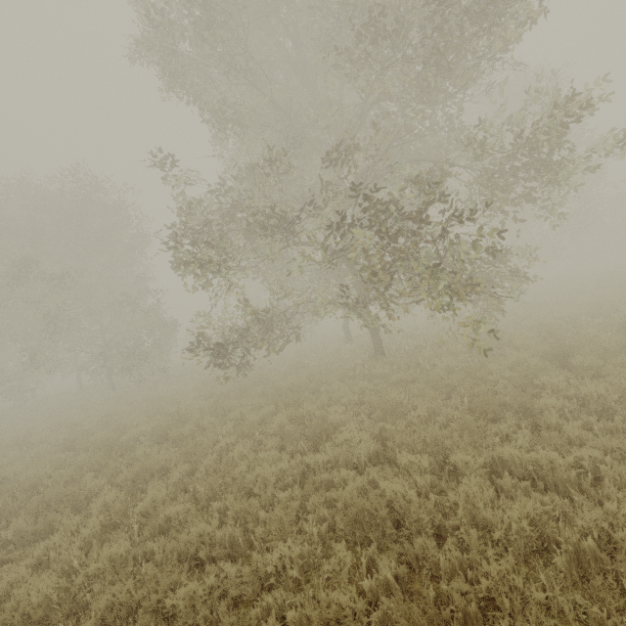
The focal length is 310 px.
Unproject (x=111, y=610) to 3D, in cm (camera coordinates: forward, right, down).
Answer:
(364, -234, 346)

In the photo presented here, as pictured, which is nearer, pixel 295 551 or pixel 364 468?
pixel 295 551

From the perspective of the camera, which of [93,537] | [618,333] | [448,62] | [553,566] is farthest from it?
[618,333]

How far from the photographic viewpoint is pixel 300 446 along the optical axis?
680cm

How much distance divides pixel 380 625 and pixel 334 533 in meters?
1.49

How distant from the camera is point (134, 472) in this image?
697 cm

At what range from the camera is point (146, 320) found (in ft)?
70.5

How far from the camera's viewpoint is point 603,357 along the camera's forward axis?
25.0 ft

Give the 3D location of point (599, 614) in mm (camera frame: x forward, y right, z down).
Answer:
(2646, 2419, 2551)

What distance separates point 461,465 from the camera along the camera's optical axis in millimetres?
4812

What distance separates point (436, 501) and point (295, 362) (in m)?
10.8

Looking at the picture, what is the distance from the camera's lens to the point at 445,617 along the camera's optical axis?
2.76 meters

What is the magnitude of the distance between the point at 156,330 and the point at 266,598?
1962 cm

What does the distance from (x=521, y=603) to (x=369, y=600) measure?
147 cm

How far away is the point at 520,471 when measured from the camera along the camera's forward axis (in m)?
4.82

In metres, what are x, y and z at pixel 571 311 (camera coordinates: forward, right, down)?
(12.42, 10.27, -0.06)

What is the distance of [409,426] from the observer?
21.3 feet

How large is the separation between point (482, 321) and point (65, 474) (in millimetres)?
10527

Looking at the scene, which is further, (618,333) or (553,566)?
(618,333)

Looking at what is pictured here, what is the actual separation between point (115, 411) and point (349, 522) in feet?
45.1

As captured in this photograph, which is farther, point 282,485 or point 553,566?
point 282,485

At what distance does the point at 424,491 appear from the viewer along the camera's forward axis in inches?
185

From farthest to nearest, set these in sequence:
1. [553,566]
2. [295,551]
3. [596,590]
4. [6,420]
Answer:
1. [6,420]
2. [295,551]
3. [553,566]
4. [596,590]
